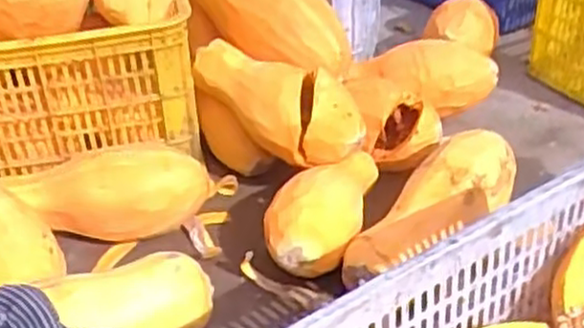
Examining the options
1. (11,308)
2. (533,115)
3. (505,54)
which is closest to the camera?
(11,308)

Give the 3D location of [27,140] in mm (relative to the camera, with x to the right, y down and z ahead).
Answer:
(-409, -37, 1163)

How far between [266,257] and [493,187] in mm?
337

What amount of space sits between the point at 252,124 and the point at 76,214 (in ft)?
0.974

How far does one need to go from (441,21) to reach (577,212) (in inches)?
31.47

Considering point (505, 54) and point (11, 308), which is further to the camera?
point (505, 54)

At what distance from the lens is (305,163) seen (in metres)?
1.142

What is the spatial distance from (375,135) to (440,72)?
19.7cm

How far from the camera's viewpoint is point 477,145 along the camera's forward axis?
1.099 metres

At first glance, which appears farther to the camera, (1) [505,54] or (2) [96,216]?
(1) [505,54]

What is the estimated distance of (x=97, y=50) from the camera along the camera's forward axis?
3.581 feet

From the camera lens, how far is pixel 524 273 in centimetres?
81.8

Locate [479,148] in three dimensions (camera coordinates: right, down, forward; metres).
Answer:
(0.266, -0.021, 1.093)

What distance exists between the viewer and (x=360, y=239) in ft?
3.303

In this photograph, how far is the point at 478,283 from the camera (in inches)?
30.20

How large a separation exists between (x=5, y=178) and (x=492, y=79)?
0.833 metres

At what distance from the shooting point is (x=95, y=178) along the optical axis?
1084 millimetres

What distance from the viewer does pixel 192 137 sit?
1.239 m

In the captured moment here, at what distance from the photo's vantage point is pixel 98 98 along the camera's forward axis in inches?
46.02

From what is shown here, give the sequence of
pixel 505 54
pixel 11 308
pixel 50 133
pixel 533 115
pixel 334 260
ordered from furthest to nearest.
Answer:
pixel 505 54
pixel 533 115
pixel 50 133
pixel 334 260
pixel 11 308

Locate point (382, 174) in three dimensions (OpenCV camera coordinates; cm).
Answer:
(14.9, 1.8, 126.3)

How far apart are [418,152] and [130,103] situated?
1.512ft

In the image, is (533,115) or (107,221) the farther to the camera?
(533,115)
